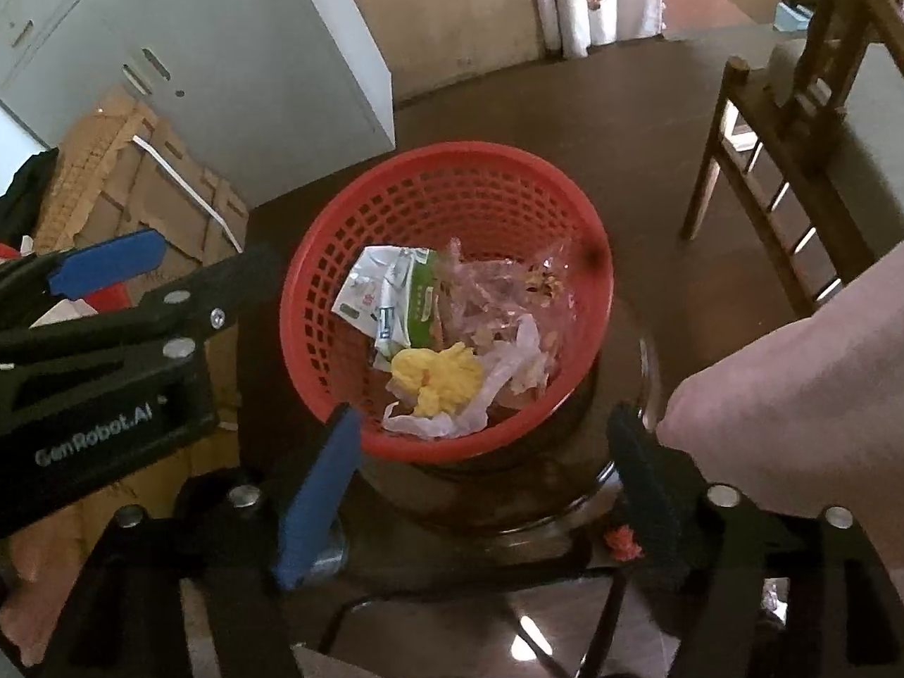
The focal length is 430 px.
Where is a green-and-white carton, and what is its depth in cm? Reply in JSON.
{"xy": [400, 298], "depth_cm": 27.2}
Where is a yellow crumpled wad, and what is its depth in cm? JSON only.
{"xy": [438, 378], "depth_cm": 25.3}
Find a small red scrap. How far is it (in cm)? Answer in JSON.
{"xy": [621, 541], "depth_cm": 61.9}
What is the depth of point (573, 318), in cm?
25.8
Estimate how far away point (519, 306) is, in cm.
26.8
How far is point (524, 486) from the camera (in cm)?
37.5
